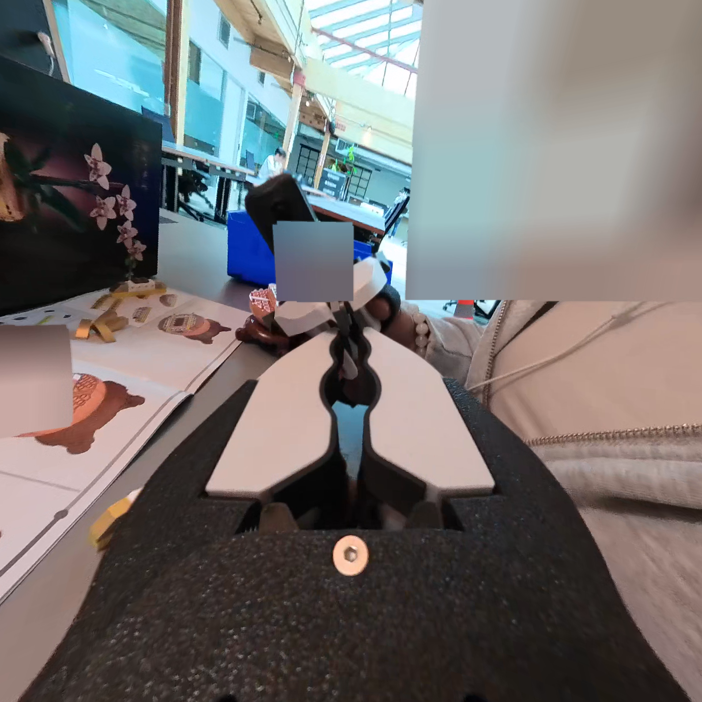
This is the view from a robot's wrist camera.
**Question:** Depth estimate for the point at x=181, y=399, please. Report lengths in cm.
**Answer:** 22.9

**Question:** is the point at x=111, y=90 closer than 310cm to the camera
**Answer:** Nope.

**Question:** Camera distance of the point at x=61, y=578, in cm?
**Answer:** 12.7

